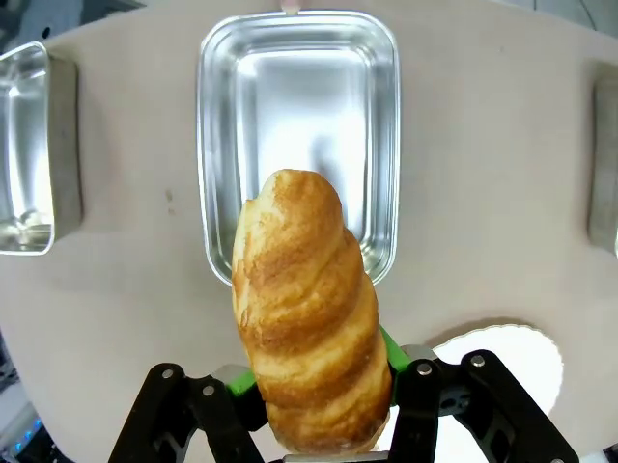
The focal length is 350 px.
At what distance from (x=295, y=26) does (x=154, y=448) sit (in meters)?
0.236

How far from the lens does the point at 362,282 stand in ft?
0.360

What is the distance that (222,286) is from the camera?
0.987ft

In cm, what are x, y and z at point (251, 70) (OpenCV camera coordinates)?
(-4.4, -12.8, 24.8)

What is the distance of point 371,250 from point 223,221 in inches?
4.44

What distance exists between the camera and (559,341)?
304mm

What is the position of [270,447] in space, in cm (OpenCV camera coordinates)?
(-4.4, 24.3, 35.3)

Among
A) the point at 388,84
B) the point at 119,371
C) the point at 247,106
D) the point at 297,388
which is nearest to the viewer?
the point at 297,388

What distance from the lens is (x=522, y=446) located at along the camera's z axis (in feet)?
0.214

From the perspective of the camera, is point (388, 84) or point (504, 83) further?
point (504, 83)

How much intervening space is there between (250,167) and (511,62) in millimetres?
240

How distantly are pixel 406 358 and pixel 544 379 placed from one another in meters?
0.320

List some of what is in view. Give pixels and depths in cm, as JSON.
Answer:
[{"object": "bread", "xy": [309, 308], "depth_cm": 9.6}, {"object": "bare container", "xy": [290, 97], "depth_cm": 25.6}]

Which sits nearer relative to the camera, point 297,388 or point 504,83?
point 297,388

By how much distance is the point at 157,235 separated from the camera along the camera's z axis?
29.1cm

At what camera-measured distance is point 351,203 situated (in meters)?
0.275

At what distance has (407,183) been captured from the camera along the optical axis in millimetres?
272

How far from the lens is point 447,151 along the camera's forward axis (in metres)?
0.263
